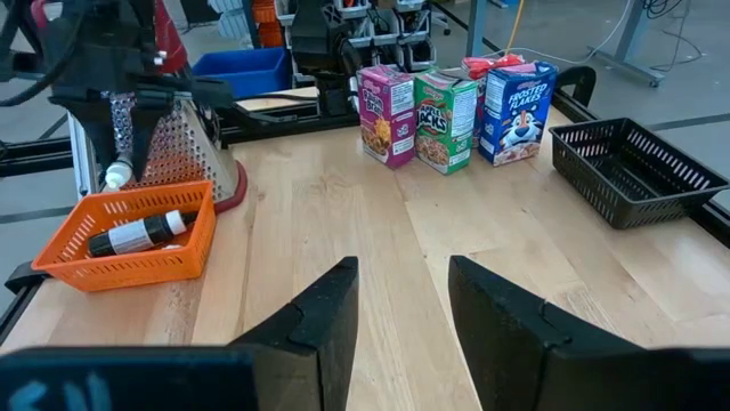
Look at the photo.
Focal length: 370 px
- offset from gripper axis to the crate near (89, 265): 27.7 cm to the left, 11.9 cm down
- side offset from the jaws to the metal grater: 22.4 cm to the left
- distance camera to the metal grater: 42.6 cm
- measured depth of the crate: 34.9 cm
